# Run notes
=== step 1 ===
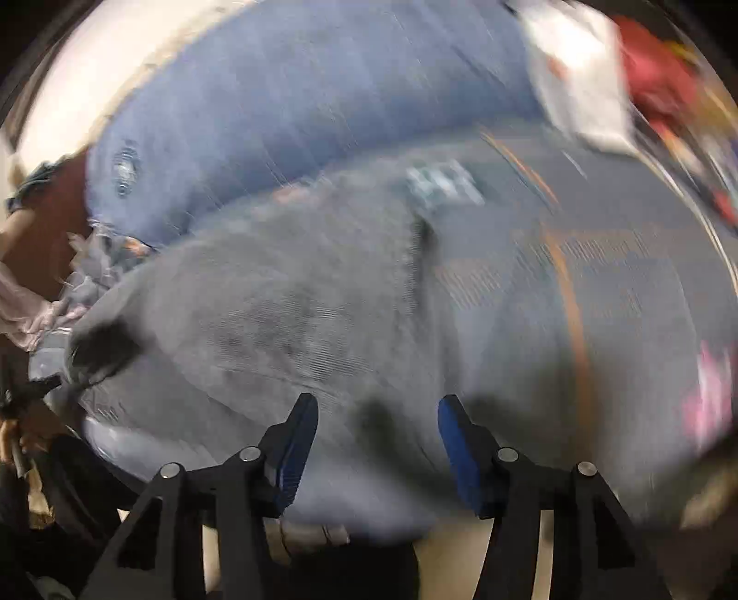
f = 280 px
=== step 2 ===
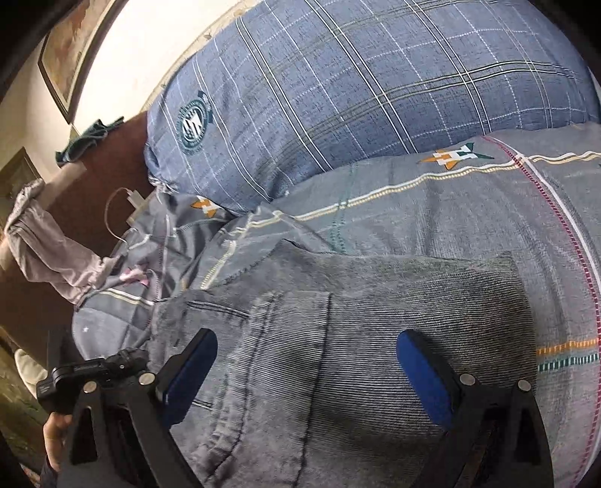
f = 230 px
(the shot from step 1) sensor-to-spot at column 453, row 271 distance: 7 inches
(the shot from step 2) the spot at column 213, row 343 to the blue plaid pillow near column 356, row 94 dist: 15 inches
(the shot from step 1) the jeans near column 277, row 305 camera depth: 8 inches
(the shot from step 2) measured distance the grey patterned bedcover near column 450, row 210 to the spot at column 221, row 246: 13 inches
